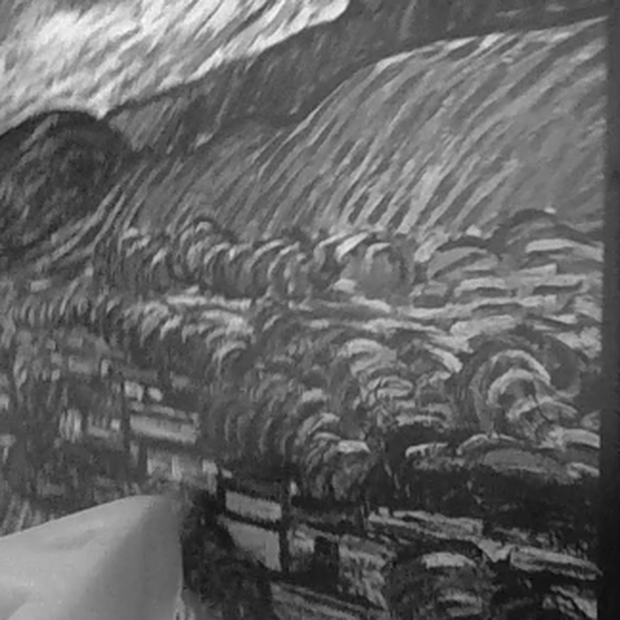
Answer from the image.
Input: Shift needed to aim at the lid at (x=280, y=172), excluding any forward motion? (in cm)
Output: 2 cm left, 4 cm up
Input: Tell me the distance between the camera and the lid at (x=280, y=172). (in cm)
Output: about 9 cm
